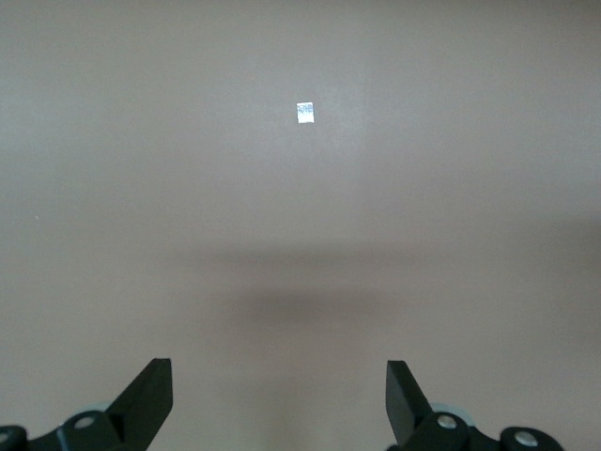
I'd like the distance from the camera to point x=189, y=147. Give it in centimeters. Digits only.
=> 58.2
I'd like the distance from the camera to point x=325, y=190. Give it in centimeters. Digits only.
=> 58.5
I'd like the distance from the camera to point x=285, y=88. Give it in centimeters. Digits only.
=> 56.2
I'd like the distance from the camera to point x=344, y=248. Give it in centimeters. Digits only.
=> 59.9
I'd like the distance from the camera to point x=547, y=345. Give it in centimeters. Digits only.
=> 61.2
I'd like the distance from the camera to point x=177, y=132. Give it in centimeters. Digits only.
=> 57.9
